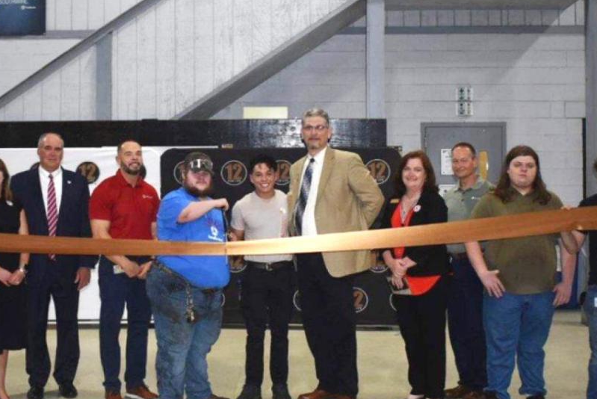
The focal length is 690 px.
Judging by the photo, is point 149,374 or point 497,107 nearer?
point 149,374

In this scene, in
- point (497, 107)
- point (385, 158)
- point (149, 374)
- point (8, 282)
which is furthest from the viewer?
point (497, 107)

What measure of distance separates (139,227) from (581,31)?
6877mm

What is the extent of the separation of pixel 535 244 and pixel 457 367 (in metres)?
1.01

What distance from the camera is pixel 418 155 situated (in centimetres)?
418

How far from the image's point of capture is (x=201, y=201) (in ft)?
12.6

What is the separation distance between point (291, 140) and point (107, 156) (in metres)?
1.81

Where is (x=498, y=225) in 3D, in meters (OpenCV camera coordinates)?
(0.99, 0.13, 3.52)

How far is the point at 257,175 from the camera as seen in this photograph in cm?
421

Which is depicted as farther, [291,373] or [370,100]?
[370,100]

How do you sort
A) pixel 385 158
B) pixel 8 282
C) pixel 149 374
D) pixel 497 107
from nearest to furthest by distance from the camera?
pixel 8 282
pixel 149 374
pixel 385 158
pixel 497 107

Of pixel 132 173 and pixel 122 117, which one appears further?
pixel 122 117

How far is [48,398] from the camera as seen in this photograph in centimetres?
432

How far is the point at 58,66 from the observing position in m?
6.69

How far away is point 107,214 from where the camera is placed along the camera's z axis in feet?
13.6

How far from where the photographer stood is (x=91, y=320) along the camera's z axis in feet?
22.1

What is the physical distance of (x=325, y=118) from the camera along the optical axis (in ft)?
13.9

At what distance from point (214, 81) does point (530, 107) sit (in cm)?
425

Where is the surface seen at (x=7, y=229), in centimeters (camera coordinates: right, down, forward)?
(-175, 18, 403)

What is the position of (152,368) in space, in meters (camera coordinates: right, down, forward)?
(-1.11, 1.29, 5.20)

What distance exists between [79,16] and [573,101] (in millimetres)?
6392

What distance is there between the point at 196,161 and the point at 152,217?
2.16 feet

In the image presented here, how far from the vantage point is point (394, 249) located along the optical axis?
13.6 feet
